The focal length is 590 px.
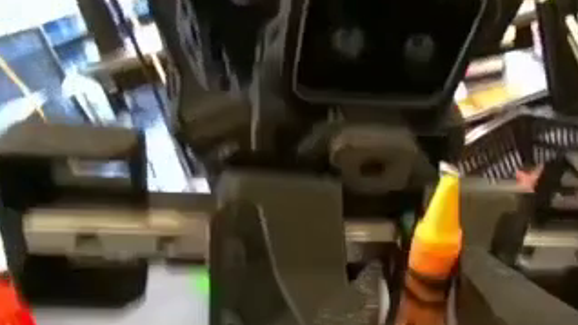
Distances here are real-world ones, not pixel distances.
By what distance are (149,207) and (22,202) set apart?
30 mm

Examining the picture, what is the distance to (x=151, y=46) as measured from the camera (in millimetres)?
1018

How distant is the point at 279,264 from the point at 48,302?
7.3cm

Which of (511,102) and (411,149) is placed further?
(511,102)

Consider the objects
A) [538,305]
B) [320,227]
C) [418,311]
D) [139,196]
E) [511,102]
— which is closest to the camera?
[538,305]

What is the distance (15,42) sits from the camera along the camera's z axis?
3076mm

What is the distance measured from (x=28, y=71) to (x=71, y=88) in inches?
8.47

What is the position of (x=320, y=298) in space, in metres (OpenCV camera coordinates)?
(0.007, 0.031, 0.131)

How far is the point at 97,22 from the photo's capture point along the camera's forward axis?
3.433ft

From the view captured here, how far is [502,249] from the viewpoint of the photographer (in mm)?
143

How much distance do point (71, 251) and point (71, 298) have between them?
0.068 ft

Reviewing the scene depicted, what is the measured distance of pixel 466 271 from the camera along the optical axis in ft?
0.295

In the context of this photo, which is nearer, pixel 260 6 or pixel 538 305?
pixel 538 305

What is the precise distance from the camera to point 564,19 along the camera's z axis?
54.4 cm

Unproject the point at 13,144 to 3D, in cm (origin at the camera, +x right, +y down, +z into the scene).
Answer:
(-6.4, -0.4, 14.4)

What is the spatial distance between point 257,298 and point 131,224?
39 millimetres

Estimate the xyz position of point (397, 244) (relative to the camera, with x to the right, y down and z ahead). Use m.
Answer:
(0.030, 0.023, 0.161)

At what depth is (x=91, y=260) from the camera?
0.170 metres

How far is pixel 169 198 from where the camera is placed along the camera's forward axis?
16.7 centimetres

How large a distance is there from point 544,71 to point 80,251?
543 mm

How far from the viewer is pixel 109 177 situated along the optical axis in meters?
0.156

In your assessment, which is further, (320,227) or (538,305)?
(320,227)

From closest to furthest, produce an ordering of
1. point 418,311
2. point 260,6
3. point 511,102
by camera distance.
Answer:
point 418,311 < point 260,6 < point 511,102
